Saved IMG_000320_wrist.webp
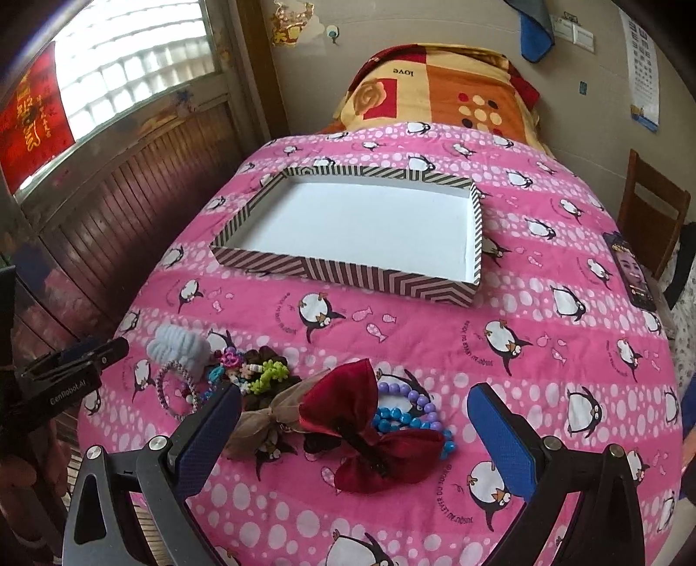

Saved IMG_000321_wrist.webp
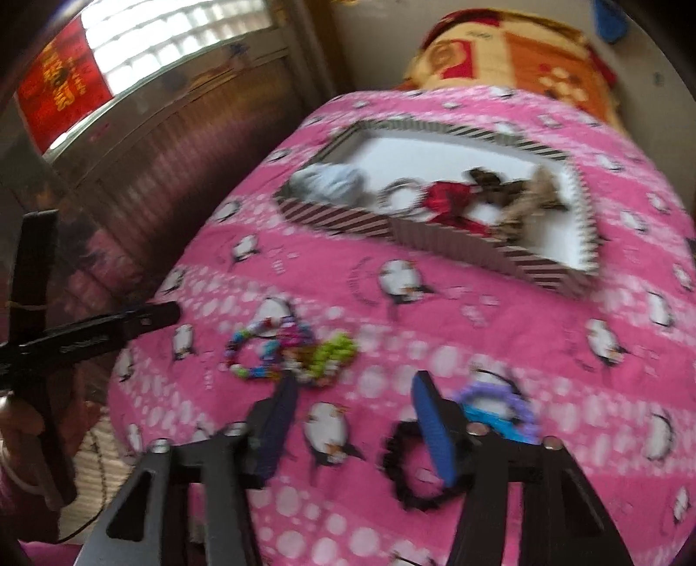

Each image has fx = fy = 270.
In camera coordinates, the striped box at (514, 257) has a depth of 17.7 centimeters.
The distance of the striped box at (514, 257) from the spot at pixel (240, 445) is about 21.0 centimeters.
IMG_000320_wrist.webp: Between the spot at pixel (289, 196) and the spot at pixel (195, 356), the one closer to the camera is the spot at pixel (195, 356).
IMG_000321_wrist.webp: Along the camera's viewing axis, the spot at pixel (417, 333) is 19.6 centimeters out.
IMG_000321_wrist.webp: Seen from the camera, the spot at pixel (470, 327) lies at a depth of 18.8 centimeters.
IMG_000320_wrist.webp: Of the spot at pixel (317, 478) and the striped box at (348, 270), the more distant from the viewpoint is the striped box at (348, 270).
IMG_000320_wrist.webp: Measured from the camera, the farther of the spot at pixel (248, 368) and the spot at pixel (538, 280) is the spot at pixel (538, 280).
